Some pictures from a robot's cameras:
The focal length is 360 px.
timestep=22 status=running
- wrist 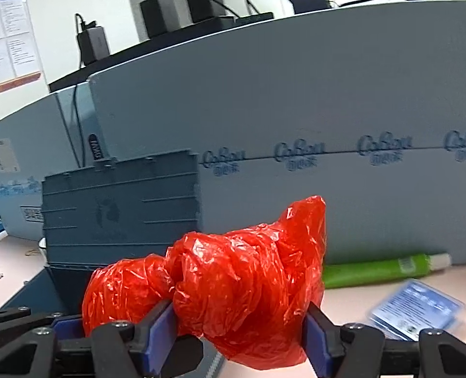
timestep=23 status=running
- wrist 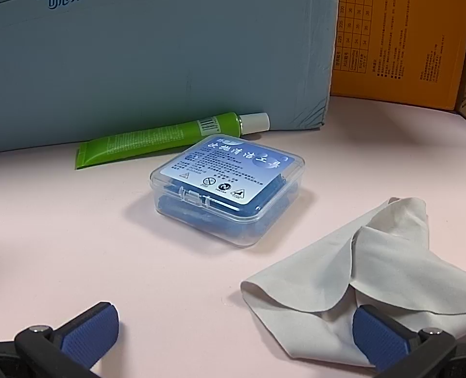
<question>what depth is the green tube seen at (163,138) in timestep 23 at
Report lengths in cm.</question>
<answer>27.6</answer>
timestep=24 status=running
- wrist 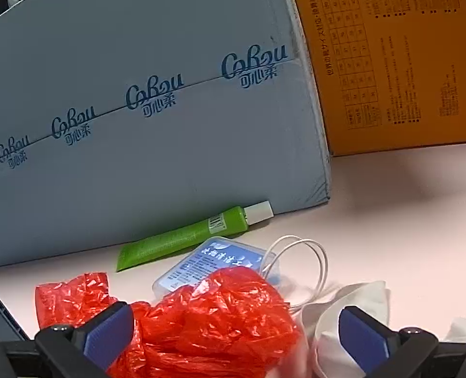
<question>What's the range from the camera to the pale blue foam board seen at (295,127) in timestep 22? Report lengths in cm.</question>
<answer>35.6</answer>
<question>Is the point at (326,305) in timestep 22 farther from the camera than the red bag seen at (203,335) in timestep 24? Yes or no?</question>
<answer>Yes</answer>
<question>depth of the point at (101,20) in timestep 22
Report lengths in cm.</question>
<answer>277.9</answer>
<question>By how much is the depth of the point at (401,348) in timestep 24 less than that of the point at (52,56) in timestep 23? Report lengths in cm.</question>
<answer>17.5</answer>
